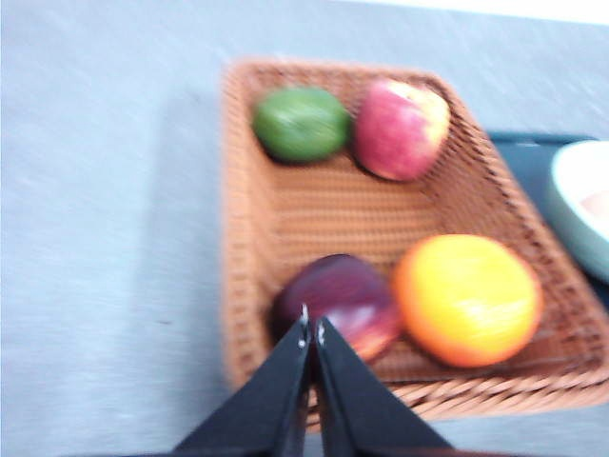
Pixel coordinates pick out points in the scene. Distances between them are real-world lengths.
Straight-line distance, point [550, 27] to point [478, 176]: 53.8 centimeters.
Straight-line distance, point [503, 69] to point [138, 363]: 55.3 centimeters.
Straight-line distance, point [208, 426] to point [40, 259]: 26.9 centimeters.
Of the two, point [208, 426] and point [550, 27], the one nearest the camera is point [208, 426].
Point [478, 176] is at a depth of 32.3 centimeters.
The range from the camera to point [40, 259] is 28.7 centimeters.
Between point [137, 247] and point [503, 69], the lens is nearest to point [137, 247].
